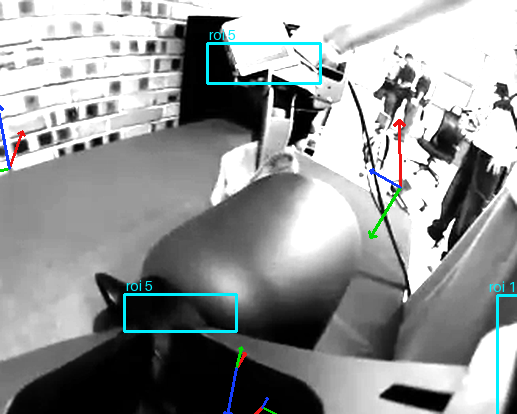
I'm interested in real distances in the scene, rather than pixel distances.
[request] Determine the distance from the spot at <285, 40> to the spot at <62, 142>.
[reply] around 25.9 in
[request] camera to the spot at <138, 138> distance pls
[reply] around 19.3 in
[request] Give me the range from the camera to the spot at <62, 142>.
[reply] around 20.5 in
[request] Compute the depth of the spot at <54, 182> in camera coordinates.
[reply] around 11.5 in
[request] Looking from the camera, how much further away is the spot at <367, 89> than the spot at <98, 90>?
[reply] around 38.9 in
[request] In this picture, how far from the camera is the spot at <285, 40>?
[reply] around 9.6 in
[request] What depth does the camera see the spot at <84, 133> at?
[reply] around 22.6 in
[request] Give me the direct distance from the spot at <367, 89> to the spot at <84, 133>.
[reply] around 65.5 in
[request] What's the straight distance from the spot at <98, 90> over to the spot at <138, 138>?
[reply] around 10.4 in
